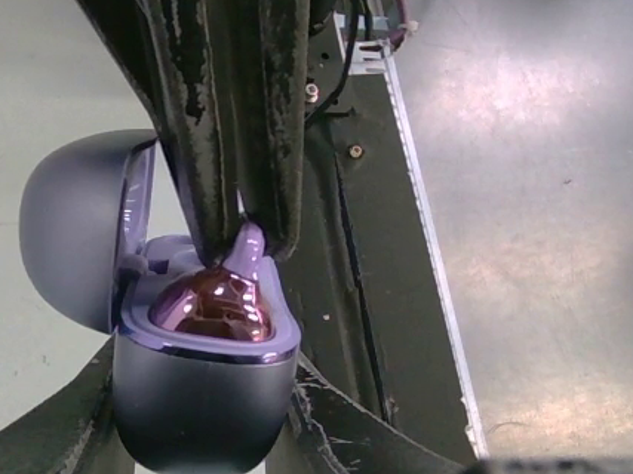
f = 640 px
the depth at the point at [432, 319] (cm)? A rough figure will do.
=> 46 centimeters.
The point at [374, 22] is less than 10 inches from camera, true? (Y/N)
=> N.
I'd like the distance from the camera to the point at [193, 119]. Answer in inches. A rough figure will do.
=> 3 inches.
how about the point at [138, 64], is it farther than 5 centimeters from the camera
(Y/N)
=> Y.
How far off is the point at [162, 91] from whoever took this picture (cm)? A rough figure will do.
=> 9 centimeters.
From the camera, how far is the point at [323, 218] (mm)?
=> 458 millimeters.
